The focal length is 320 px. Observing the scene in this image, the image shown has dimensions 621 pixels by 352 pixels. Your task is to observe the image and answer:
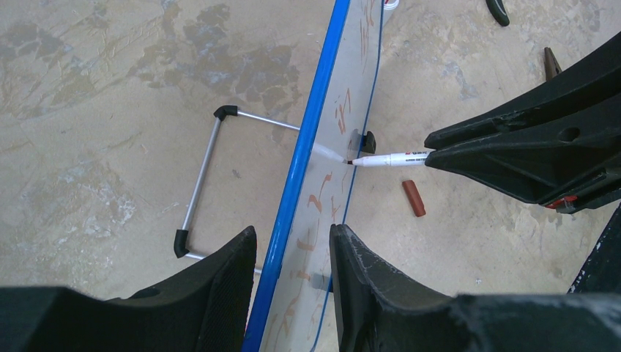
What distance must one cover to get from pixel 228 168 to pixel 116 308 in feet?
0.942

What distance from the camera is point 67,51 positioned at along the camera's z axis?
12.27 inches

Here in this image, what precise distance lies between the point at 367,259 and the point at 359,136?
0.230 meters

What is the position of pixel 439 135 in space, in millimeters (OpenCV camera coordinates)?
(85, -30, 215)

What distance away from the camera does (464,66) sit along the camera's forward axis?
40.0cm

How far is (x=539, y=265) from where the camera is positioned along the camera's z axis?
0.367 metres

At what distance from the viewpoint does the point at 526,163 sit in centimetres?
19.1

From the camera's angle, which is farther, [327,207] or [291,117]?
[291,117]

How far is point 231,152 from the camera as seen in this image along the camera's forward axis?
0.324 meters

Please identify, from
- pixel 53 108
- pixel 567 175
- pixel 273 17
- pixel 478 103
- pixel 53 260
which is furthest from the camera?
pixel 478 103

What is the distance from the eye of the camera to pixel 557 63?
0.420m

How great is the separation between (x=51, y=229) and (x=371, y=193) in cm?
30.7

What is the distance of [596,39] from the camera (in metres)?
0.454

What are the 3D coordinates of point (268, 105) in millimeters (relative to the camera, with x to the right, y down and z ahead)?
(-51, -79, 340)

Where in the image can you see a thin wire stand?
[199, 183]

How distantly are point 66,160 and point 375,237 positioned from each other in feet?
1.024

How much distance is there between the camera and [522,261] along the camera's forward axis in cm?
36.4

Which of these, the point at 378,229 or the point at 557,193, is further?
the point at 378,229
